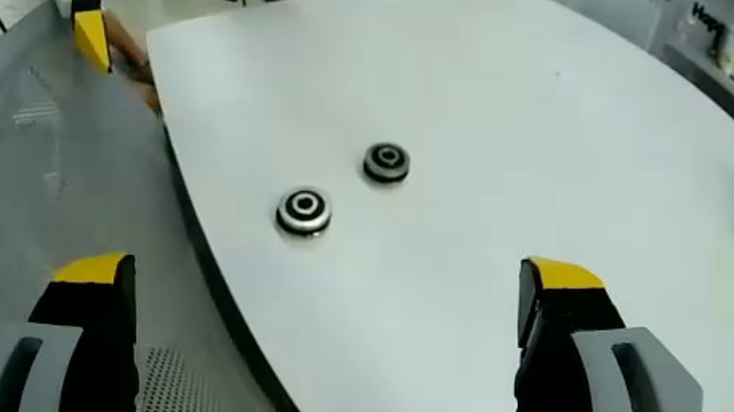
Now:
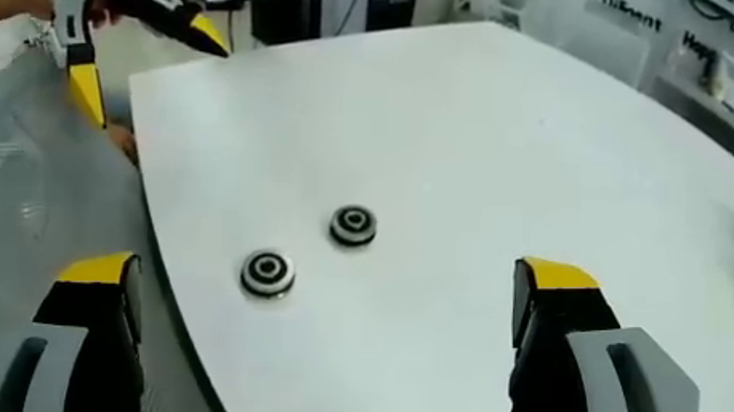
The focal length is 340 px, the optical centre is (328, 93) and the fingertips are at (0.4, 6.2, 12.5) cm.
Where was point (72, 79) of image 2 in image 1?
[78, 26]
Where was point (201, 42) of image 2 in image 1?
out of view
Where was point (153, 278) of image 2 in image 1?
[179, 224]
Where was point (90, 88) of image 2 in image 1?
[96, 35]
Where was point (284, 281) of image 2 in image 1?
[321, 218]
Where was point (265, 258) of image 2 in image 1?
[302, 195]
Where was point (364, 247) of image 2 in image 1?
[399, 184]
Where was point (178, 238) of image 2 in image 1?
[207, 181]
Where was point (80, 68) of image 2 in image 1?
[86, 15]
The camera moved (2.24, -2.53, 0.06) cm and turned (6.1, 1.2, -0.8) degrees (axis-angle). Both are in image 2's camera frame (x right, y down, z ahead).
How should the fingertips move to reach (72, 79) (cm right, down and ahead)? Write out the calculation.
In image 1: (78, 26)
Lens distortion: too large to triangulate
Estimated depth ≈ 21.6 cm
Right of the camera ≈ -20.5 cm
Down from the camera ≈ -1.1 cm
Offset = (right, down, depth) - fingertips = (-20.5, -1.1, 21.6) - (0.4, 6.2, 12.5) = (-20.9, -7.3, 9.1) cm
Between the fingers? no
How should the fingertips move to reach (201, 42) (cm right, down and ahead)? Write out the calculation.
In image 1: out of view, so can't triangulate
Estimated depth ≈ 26.6 cm
Right of the camera ≈ -10.6 cm
Down from the camera ≈ -4.2 cm
Offset = (right, down, depth) - fingertips = (-10.6, -4.2, 26.6) - (0.4, 6.2, 12.5) = (-11.0, -10.4, 14.1) cm
Between the fingers? no
